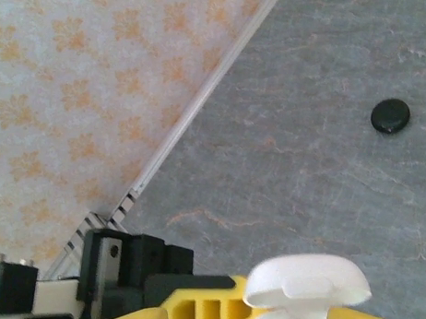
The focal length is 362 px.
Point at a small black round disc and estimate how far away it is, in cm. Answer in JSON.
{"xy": [390, 116], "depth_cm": 47.3}
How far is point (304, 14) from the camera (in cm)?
62.7
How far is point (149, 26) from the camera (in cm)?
62.0
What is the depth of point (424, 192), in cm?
44.0
